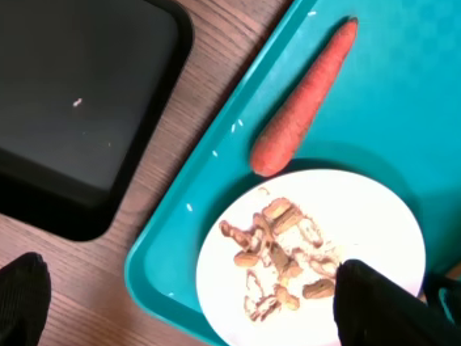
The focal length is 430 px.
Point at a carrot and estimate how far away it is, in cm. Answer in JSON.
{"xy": [278, 142], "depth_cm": 30.9}
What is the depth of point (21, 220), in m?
0.315
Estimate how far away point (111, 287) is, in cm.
36.8
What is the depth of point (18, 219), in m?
0.315
